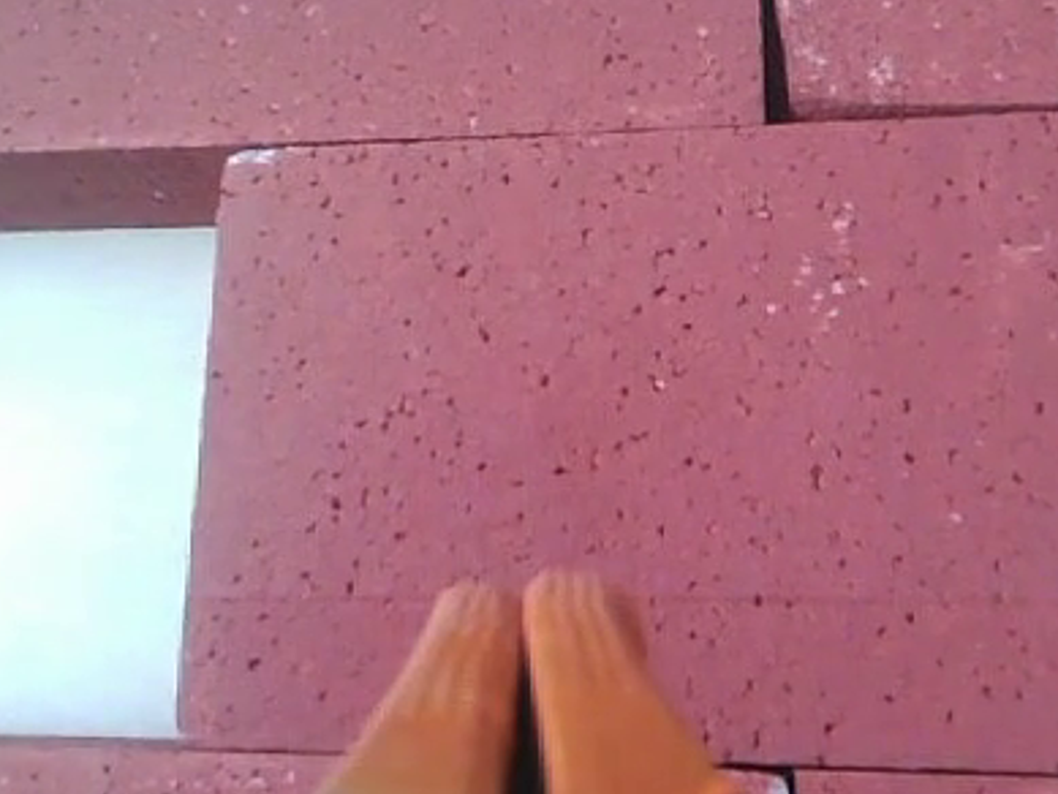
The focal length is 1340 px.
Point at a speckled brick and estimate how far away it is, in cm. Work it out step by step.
Position in the image: (983, 436)
Edges: (795, 129), (795, 762)
Span in the image = 762 - 129 = 633 px
Physical span ~ 11.7 cm
Distance = focal length * physical span / span in the image = 1340 * 11.7 / 633 = 24.8 cm
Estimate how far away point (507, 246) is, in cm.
26.3
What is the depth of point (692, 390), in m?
0.25
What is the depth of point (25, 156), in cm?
28.7
